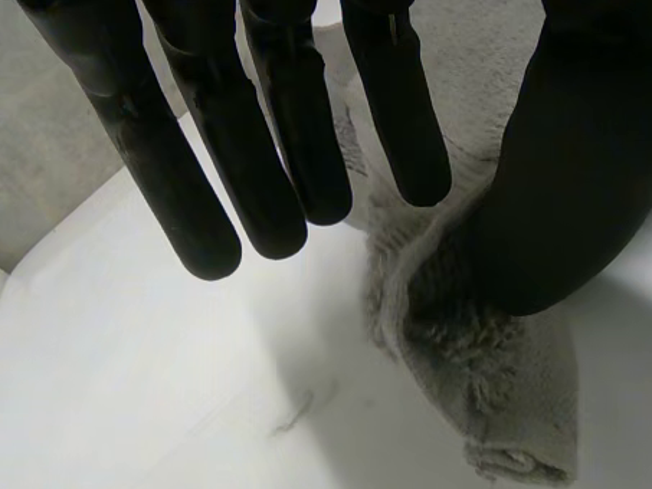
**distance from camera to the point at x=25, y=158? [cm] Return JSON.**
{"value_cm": 65.7}

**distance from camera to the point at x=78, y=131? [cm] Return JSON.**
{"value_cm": 66.3}

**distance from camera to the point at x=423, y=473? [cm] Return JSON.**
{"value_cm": 13.1}

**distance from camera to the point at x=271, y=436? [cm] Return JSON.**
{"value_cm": 17.4}

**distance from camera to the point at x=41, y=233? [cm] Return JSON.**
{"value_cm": 68.8}

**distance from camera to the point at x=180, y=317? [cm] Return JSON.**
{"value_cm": 28.1}

